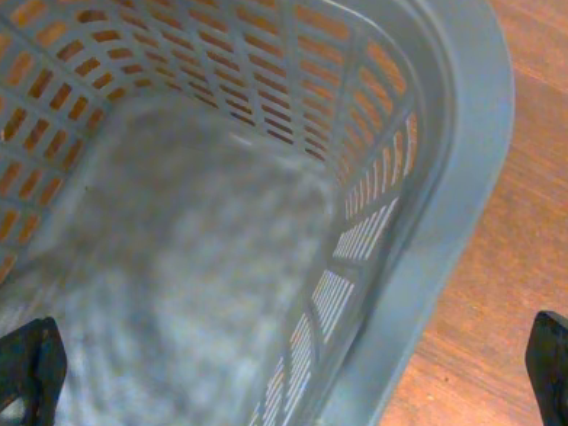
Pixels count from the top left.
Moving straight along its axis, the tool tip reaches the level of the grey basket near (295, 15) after 15 centimetres.
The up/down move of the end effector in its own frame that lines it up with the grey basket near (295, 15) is 4 centimetres up.
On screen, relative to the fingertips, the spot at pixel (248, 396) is lower.
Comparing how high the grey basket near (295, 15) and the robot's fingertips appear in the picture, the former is higher.
